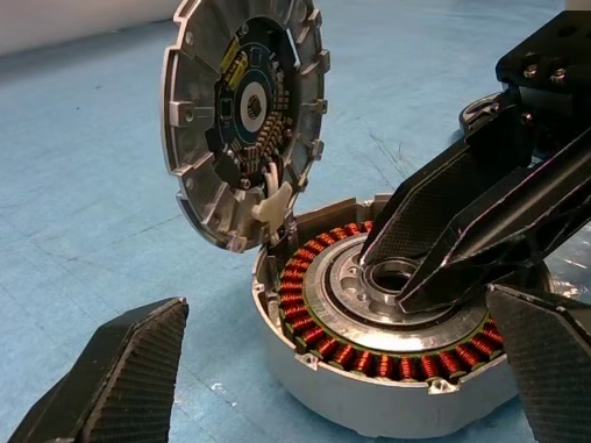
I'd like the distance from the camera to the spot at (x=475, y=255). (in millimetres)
120 mm
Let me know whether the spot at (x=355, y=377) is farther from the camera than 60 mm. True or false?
true
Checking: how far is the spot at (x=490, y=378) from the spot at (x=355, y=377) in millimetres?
34 mm
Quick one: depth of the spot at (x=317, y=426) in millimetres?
134 mm
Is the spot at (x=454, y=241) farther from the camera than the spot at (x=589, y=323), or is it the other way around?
the spot at (x=454, y=241)
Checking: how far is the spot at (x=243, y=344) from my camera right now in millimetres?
159 mm
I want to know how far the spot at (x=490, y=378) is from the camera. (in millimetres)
112 mm
